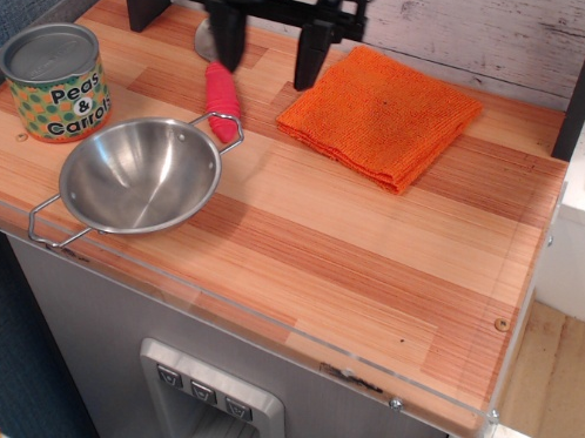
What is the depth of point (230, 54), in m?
0.409
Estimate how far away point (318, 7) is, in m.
0.380
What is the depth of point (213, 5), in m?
0.386
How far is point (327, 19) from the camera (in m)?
0.375
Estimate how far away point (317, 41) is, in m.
0.383
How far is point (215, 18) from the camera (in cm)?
39.2
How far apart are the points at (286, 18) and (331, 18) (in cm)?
2.8
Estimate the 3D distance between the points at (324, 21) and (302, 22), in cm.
1.8
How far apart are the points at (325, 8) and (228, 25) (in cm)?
5.5
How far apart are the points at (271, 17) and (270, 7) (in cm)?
0.6
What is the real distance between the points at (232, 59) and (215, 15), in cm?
3.2
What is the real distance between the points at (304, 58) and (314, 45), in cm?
1.1
